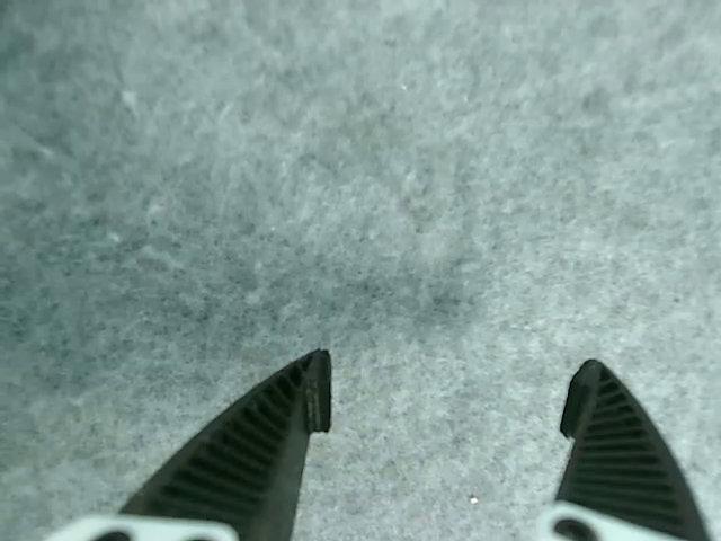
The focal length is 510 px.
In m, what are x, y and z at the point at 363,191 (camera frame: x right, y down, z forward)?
(-0.003, -0.023, 0.144)

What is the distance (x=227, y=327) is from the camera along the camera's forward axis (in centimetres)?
14.6

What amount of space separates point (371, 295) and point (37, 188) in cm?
9.6

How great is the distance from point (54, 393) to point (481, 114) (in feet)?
0.477

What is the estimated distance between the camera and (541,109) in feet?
0.477

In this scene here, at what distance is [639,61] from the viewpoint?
0.146 m

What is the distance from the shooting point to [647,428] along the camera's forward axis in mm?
92

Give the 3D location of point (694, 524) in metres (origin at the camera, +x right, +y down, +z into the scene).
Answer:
(0.047, 0.037, 0.074)

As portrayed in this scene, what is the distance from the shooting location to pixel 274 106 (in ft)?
0.462

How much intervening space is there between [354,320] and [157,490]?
0.076 meters

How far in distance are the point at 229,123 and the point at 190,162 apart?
0.050 ft

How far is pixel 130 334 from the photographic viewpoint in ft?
0.474

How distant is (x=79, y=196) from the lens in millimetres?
140

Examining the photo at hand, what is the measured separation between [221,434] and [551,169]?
11.2cm

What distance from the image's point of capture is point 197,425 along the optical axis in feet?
0.487

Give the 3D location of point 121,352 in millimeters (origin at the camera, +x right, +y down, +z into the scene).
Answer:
(-72, 23, 145)

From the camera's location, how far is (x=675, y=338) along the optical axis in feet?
0.506

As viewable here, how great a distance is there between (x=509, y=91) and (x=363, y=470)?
119 mm
